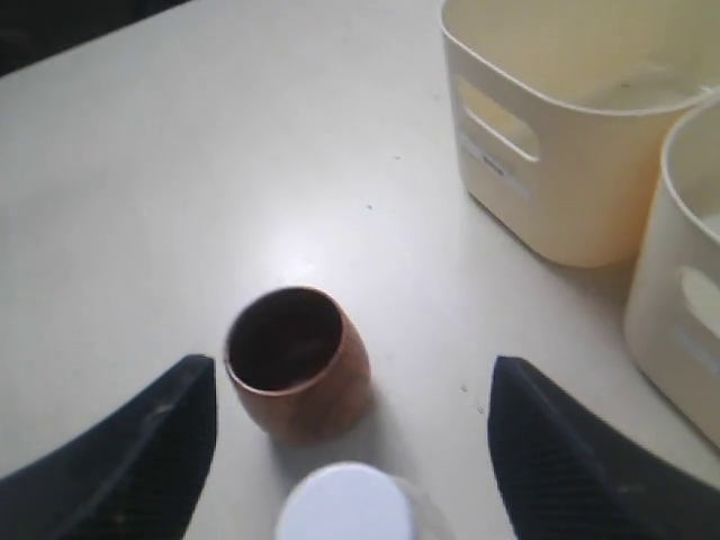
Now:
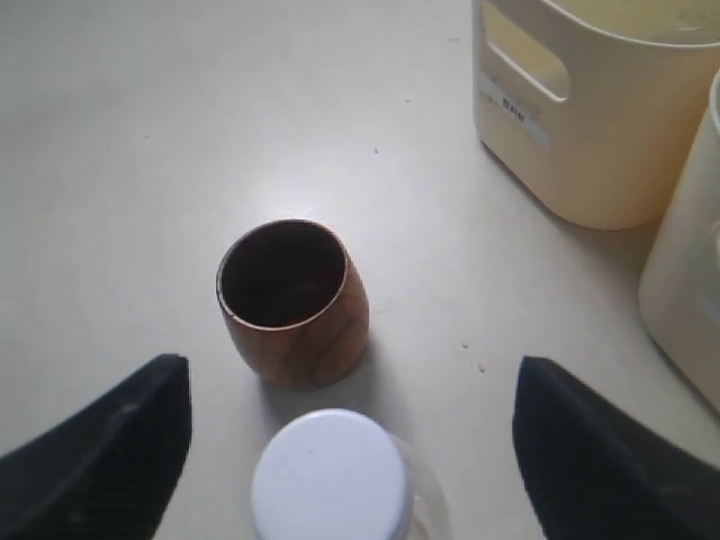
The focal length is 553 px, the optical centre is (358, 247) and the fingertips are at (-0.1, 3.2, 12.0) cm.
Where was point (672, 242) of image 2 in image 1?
[647, 283]
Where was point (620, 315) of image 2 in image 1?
[608, 349]
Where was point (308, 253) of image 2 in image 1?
[307, 319]
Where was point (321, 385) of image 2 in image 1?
[327, 439]
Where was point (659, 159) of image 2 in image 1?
[629, 206]
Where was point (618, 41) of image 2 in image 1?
[574, 111]
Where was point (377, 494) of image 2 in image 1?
out of view
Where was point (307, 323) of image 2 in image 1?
[311, 385]
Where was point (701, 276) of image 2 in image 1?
[674, 314]
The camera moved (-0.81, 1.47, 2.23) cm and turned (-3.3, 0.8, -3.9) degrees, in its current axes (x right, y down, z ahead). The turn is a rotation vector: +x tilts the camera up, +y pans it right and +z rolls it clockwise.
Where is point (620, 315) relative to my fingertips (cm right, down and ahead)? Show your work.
Match in image 1: (608, 349)
Lens distortion: small
Without the rotation = (608, 349) rotated by (3.3, -0.8, 3.9) degrees = (590, 332)
Shift in x = 590 - 620 = -30 px
Pixels from centre = 590 - 358 = 232 px
Depth = (focal length * move right - pixels from centre * move ahead) / shift = (553 * (-0.81) - 232 * 2.23) / (-30) = (-447.93 - 517.36) / (-30) = -965.29 / (-30) = 32.2 cm
Right of the camera: about 15.1 cm
Down from the camera: about 3.9 cm
From the fingertips = (right, down, depth) - fingertips = (15.1, 3.9, 32.2) - (-0.1, 3.2, 12.0) = (15.2, 0.7, 20.2) cm
Would the fingertips close on that exact spot? no
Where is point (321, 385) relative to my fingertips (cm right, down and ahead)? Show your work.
Match in image 1: (327, 439)
Lens distortion: small
Without the rotation = (327, 439) rotated by (3.3, -0.8, 3.9) degrees = (308, 401)
Shift in y = 401 - 385 = 16 px
Pixels from centre = 401 - 247 = 154 px
Depth = (focal length * move down - pixels from centre * move ahead) / shift = (553 * 1.47 - 154 * 2.23) / 16 = (812.91 - 343.42) / 16 = 469.49 / 16 = 29.3 cm
Right of the camera = (x - centre x) * depth / focal length = (321 - 358) * 29.3 / 553 = -2.0 cm
Down from the camera = (y - centre y) * depth / focal length = (385 - 247) * 29.3 / 553 = 7.3 cm
From the fingertips = (right, down, depth) - fingertips = (-2.0, 7.3, 29.3) - (-0.1, 3.2, 12.0) = (-1.9, 4.1, 17.3) cm
Would the fingertips close on that exact spot? no
